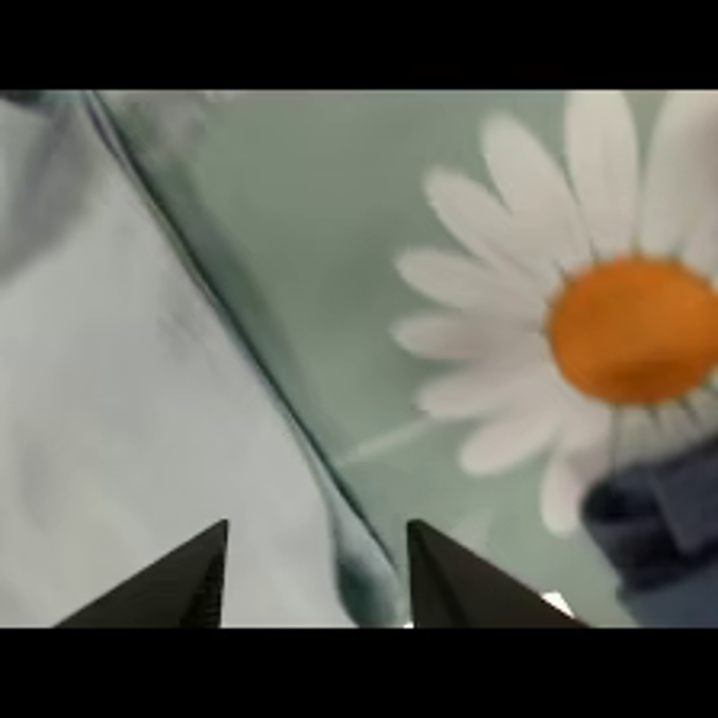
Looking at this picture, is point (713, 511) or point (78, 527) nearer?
point (713, 511)

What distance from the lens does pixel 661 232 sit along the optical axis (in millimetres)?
165

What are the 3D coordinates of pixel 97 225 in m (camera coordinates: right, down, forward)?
(-0.076, -0.061, 0.261)

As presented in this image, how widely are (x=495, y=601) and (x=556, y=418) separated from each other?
71 mm

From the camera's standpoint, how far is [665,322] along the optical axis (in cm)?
17.2

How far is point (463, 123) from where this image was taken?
177 millimetres

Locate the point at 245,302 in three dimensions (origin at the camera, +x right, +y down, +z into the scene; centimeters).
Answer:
(-2.2, -3.1, 23.9)

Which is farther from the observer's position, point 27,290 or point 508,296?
point 27,290

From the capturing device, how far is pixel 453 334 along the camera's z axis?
0.204 meters

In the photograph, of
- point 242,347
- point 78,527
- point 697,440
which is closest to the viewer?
point 697,440

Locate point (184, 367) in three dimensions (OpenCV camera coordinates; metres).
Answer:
(-0.046, -0.012, 0.267)

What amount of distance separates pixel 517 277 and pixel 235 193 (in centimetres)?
8.9

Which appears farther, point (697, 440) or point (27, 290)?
point (27, 290)

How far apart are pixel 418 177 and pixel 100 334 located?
0.488 ft

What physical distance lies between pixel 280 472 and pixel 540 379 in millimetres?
105

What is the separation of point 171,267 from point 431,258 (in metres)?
0.096

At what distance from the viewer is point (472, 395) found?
20.9 centimetres

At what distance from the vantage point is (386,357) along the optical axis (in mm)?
218

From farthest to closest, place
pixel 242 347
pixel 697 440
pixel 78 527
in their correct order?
pixel 78 527
pixel 242 347
pixel 697 440

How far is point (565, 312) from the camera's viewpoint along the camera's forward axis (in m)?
0.184

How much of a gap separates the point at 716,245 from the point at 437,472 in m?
0.100

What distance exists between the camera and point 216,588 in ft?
0.577

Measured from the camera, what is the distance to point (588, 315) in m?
0.181
